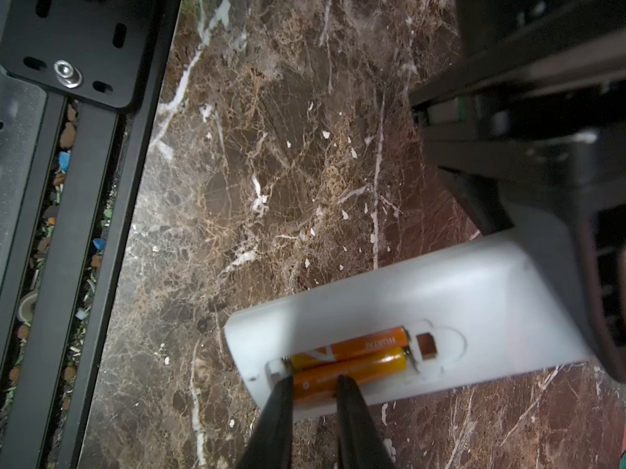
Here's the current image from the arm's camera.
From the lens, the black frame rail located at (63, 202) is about 0.176 m away.
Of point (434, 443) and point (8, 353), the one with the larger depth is point (434, 443).
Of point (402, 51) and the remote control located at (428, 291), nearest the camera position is the remote control located at (428, 291).
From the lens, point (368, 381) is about 0.094 m away.
